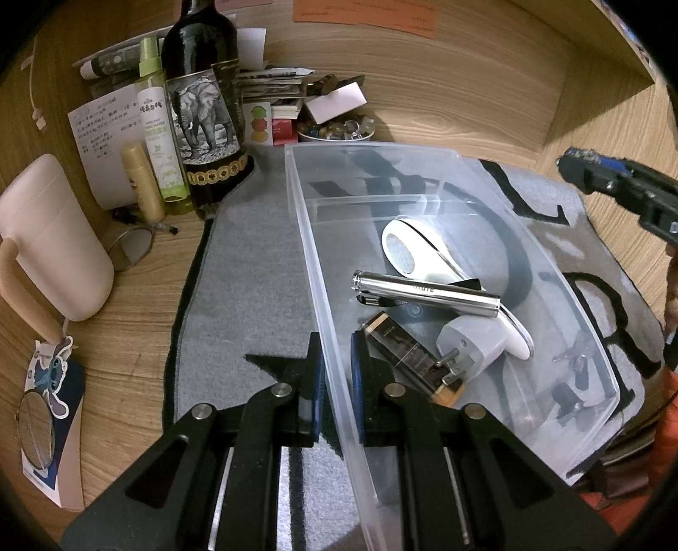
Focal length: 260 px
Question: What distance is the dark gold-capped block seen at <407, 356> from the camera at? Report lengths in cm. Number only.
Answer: 15.2

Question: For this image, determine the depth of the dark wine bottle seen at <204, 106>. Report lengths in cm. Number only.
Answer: 15.9

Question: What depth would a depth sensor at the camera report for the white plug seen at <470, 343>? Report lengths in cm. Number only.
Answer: 13.5

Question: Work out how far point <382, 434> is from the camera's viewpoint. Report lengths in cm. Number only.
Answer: 6.6

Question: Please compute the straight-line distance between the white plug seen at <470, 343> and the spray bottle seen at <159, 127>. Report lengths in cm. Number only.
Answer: 32.0

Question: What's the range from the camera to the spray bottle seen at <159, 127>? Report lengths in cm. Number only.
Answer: 18.3

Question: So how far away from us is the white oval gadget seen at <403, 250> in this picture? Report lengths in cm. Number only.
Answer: 19.1

